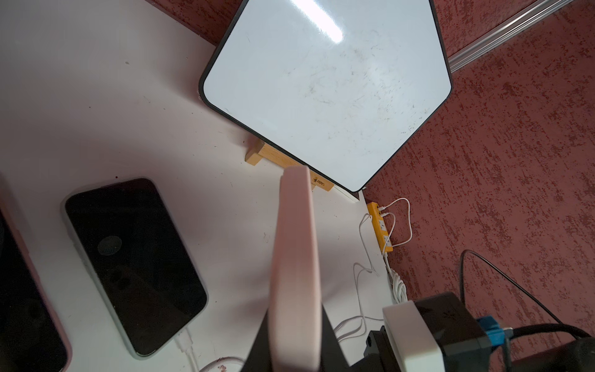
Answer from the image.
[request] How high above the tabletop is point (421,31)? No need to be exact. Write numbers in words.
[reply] twenty-nine centimetres
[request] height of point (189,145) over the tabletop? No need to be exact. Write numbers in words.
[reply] zero centimetres
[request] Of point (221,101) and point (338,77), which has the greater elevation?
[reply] point (338,77)
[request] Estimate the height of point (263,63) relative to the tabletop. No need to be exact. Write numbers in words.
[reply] twelve centimetres
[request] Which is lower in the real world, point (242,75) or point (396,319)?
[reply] point (242,75)
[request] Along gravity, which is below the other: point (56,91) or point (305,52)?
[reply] point (56,91)
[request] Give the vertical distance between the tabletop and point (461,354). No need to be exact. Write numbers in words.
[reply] twenty-three centimetres
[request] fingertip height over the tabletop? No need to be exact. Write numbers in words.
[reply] eighteen centimetres
